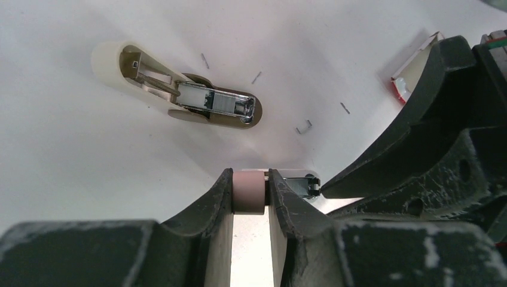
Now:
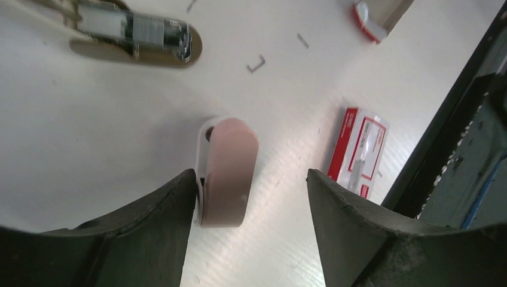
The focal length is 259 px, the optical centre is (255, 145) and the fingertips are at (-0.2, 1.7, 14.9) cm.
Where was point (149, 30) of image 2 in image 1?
[224, 102]
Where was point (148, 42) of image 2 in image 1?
[223, 110]
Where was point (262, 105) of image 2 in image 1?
[306, 162]
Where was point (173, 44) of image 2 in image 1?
[241, 112]
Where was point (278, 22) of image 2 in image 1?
[325, 93]
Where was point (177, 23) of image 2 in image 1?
[245, 97]
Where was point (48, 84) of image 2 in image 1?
[146, 137]
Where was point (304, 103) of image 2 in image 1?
[342, 162]
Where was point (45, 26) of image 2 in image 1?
[154, 101]
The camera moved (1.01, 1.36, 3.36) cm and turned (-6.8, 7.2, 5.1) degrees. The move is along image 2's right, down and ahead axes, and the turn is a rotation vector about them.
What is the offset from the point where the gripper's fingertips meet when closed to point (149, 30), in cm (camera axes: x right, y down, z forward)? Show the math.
In image 1: (224, 102)
Lens distortion: small
Corrected for the turn = (224, 102) rotated by (6.8, -7.2, -5.1) degrees = (184, 73)
Parallax in y = 73 - 30 = 43 px
Pixels from centre = 73 - 145 = -72 px
Depth = (focal length × move down - pixels from centre × move ahead) / parallax = (259 × 1.36 - (-72) × 3.36) / 43 = (352.24 - (-241.92)) / 43 = 594.16 / 43 = 13.8 cm
Right of the camera = (x - centre x) × depth / focal length = (149 - 255) × 13.8 / 259 = -5.6 cm
Down from the camera = (y - centre y) × depth / focal length = (30 - 145) × 13.8 / 259 = -6.1 cm
From the fingertips = (right, down, depth) - fingertips = (-5.6, -6.1, 13.8) - (-0.2, 1.7, 14.9) = (-5.4, -7.8, -1.1) cm
Between the fingers? no
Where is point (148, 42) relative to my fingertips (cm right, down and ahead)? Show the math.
In image 1: (223, 110)
Lens distortion: small
Corrected for the turn = (223, 110) rotated by (6.8, -7.2, -5.1) degrees = (184, 81)
Parallax in y = 81 - 42 = 39 px
Pixels from centre = 81 - 145 = -64 px
Depth = (focal length × move down - pixels from centre × move ahead) / parallax = (259 × 1.36 - (-64) × 3.36) / 39 = (352.24 - (-215.04)) / 39 = 567.28 / 39 = 14.5 cm
Right of the camera = (x - centre x) × depth / focal length = (148 - 255) × 14.5 / 259 = -6.0 cm
Down from the camera = (y - centre y) × depth / focal length = (42 - 145) × 14.5 / 259 = -5.8 cm
From the fingertips = (right, down, depth) - fingertips = (-6.0, -5.8, 14.5) - (-0.2, 1.7, 14.9) = (-5.8, -7.5, -0.4) cm
Between the fingers? no
